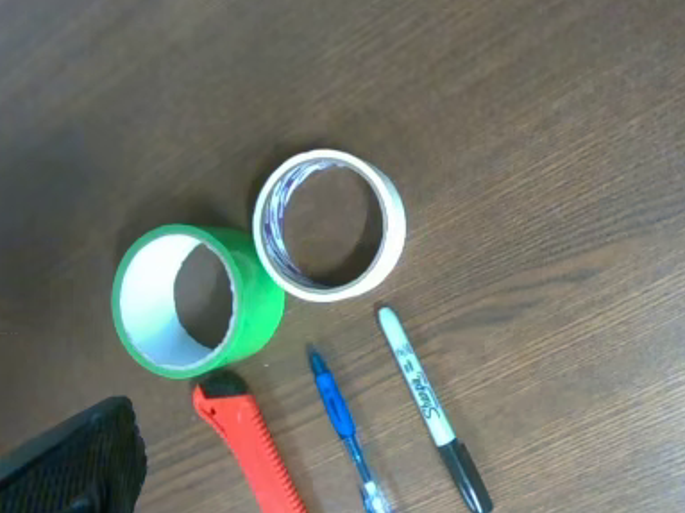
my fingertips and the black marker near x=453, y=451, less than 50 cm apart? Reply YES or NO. YES.
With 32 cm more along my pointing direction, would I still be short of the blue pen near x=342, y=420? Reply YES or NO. NO.
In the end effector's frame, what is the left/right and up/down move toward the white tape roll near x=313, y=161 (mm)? The alignment correction needed for the white tape roll near x=313, y=161 in the tool frame is 68 mm to the left and 47 mm down.
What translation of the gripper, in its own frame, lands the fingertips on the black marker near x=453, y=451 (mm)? In the gripper frame, the offset from the fingertips to the black marker near x=453, y=451 is 17 mm to the right, 193 mm down and 177 mm forward.
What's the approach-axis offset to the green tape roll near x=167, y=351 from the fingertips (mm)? Roughly 215 mm ahead of the tips.
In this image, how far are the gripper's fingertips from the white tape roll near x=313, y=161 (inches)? About 10.9 in.
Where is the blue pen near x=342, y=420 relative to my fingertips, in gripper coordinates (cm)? Using the gripper's own axes, the move from the fingertips to the blue pen near x=342, y=420 is 5.0 cm to the left, 18.9 cm down and 19.6 cm forward.
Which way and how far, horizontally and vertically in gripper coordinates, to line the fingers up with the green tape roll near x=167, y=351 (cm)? You'd move 15.8 cm to the left and 15.3 cm down.
